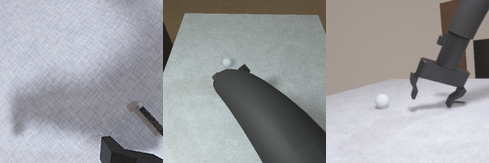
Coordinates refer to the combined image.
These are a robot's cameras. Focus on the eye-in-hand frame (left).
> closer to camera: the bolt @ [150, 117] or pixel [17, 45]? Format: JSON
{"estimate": "bolt @ [150, 117]"}
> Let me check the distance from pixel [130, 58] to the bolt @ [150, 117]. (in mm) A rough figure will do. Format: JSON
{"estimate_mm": 55}
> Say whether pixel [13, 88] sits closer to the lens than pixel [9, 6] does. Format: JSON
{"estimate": true}
